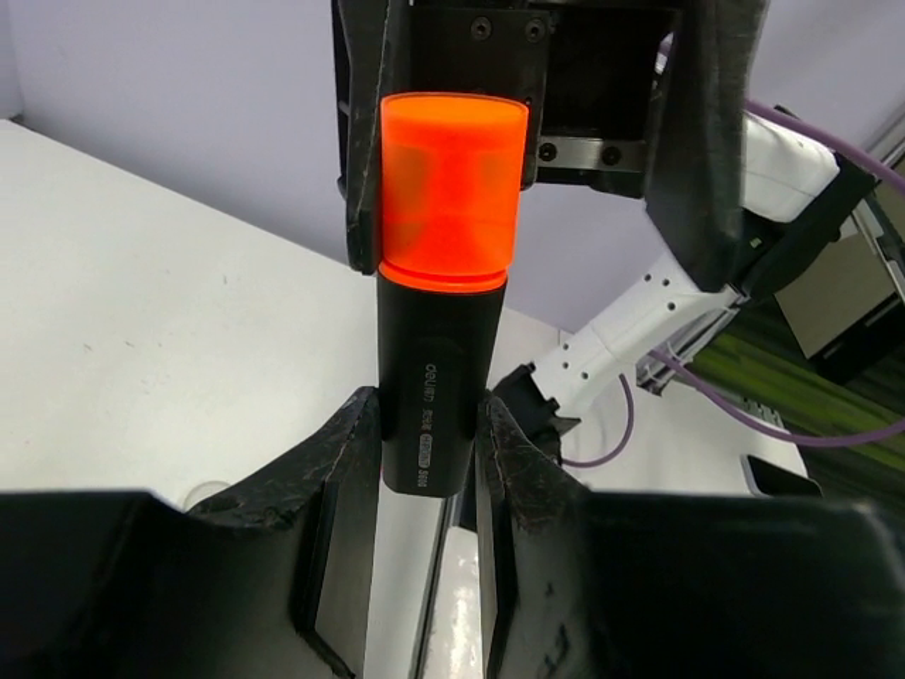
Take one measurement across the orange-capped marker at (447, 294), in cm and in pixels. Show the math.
Real size: about 2.7 cm
Edge pixels: (379, 293), (502, 296)
Size in the image = sqrt((502 - 379)^2 + (296 - 293)^2) = 123 px
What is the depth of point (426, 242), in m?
0.109
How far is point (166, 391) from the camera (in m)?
0.562
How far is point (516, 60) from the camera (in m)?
0.152
